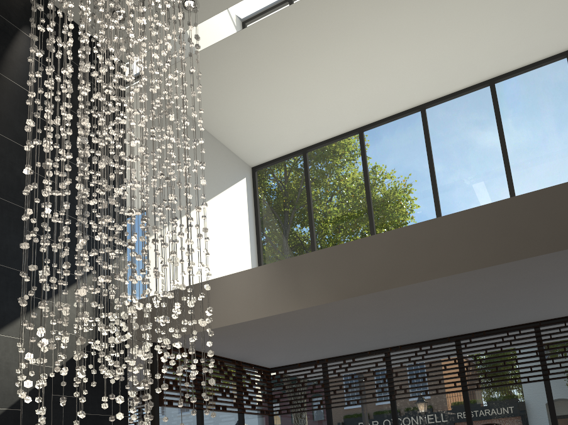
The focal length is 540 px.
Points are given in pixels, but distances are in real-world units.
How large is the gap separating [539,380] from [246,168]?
504 cm

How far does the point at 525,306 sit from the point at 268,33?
12.8ft

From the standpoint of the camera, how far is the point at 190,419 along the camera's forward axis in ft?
18.3

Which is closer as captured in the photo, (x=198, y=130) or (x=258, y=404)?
(x=258, y=404)

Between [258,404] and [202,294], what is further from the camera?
[258,404]

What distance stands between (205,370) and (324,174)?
4.98 meters

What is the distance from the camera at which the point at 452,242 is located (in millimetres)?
4276

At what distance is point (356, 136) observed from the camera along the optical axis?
794 centimetres

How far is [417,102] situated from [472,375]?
3.63m

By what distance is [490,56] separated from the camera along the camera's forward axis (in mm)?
6886

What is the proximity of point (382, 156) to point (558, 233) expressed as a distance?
12.6 feet

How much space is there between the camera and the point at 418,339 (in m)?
6.21

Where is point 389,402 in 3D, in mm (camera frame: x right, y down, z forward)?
(1286, 2276, 6283)

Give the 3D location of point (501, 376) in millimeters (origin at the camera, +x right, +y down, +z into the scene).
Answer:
(2434, 1799, 5770)

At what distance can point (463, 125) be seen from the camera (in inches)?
284

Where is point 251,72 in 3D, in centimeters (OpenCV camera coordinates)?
(-37, -157, 685)

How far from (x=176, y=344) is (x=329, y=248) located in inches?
68.9

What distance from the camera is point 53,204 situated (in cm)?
496

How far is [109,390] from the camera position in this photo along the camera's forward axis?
15.6ft

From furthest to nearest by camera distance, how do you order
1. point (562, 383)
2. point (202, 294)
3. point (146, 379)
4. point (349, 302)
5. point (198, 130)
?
point (198, 130), point (562, 383), point (349, 302), point (202, 294), point (146, 379)

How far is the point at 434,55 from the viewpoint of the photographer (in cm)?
681

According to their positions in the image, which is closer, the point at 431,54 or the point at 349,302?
the point at 349,302

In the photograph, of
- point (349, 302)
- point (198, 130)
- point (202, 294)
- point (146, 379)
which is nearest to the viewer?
point (146, 379)
